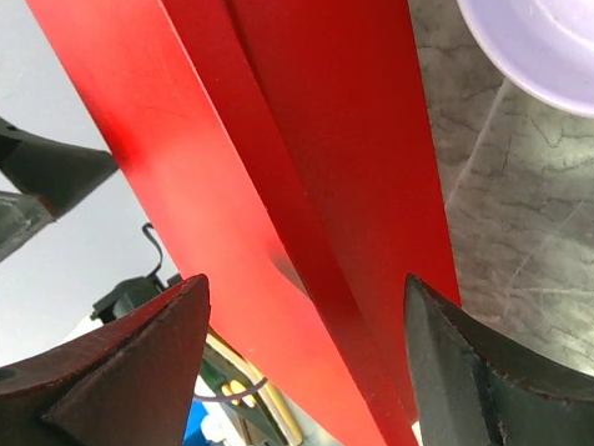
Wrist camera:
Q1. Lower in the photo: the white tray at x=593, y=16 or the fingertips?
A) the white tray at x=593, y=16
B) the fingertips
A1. B

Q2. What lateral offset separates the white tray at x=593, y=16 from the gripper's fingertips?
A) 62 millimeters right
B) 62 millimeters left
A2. A

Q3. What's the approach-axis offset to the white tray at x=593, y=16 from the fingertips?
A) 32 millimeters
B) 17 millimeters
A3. B

